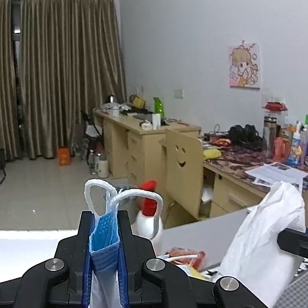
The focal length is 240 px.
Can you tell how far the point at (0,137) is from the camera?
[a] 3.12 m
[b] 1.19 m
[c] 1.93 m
a
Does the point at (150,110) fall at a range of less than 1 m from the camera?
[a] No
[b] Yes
a
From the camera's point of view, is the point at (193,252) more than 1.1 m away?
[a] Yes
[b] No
b
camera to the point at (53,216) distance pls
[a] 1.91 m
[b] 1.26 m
a
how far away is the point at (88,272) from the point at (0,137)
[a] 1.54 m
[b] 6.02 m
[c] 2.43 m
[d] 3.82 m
d
